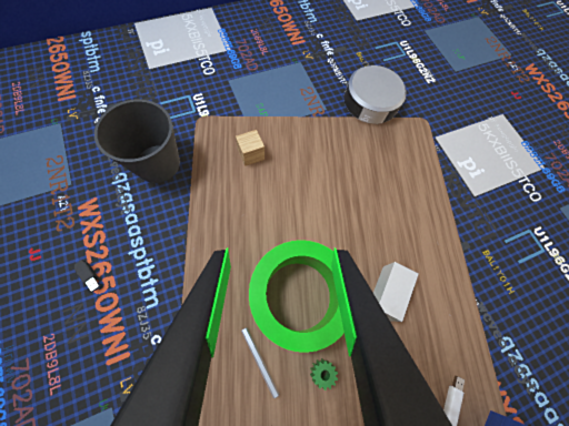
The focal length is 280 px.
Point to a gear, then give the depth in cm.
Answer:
[328,376], 29.5 cm

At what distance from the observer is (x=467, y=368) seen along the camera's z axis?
31.8cm

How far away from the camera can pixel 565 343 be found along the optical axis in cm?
33.6

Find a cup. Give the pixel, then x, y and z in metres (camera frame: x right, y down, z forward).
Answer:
[139,139], at (-0.188, -0.096, 0.367)

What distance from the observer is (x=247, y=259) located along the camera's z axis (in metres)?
0.344

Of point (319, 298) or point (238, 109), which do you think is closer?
point (319, 298)

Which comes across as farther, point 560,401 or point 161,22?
point 161,22

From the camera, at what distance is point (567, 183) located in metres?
0.415

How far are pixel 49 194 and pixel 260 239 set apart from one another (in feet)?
0.896

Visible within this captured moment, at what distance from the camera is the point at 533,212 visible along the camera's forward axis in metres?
0.394

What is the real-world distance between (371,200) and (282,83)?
0.230m

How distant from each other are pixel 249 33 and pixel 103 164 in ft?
1.037

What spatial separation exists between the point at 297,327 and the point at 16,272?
12.89 inches

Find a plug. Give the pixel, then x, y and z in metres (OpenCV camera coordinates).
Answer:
(87,274), at (-0.221, 0.069, 0.317)

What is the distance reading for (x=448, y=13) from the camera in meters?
0.528

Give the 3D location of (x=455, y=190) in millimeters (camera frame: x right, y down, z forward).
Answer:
(241, -32, 398)

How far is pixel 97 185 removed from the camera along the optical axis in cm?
36.5

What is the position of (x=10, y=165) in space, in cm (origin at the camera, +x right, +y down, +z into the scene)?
(-35.6, -6.1, 36.7)

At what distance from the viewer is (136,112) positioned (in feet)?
1.103

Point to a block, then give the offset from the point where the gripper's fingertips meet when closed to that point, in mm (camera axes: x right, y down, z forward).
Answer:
(395, 290), offset (122, 66, 190)

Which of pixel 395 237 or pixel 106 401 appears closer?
pixel 106 401
